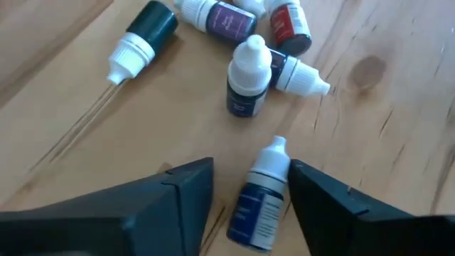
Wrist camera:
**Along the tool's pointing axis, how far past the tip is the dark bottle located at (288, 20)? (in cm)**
The dark bottle located at (288, 20): 2.8 cm.

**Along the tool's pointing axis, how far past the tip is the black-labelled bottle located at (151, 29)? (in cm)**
The black-labelled bottle located at (151, 29): 2.6 cm.

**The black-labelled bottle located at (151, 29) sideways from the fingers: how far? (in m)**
Around 0.049 m to the left.

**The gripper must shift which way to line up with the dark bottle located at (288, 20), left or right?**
Pretty sure it's right.

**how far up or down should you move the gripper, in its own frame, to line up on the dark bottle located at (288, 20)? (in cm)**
Go 6.6 cm up.

